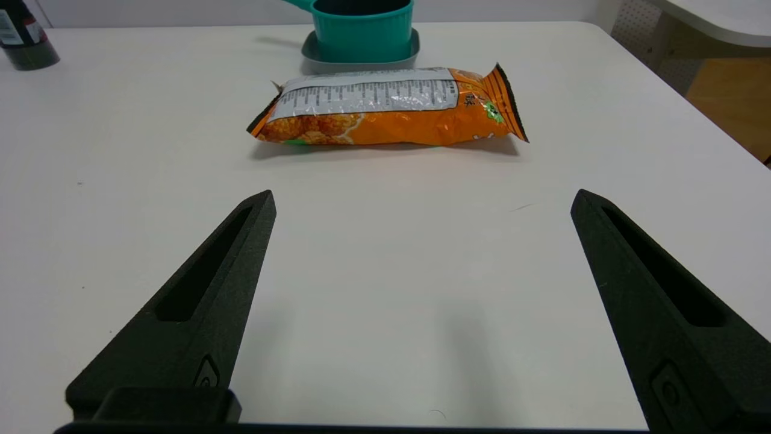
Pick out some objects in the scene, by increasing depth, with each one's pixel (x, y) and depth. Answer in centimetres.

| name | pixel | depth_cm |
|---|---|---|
| orange snack bag | [428, 106] | 30.3 |
| teal pot | [346, 31] | 38.9 |
| gray tray | [312, 64] | 42.0 |

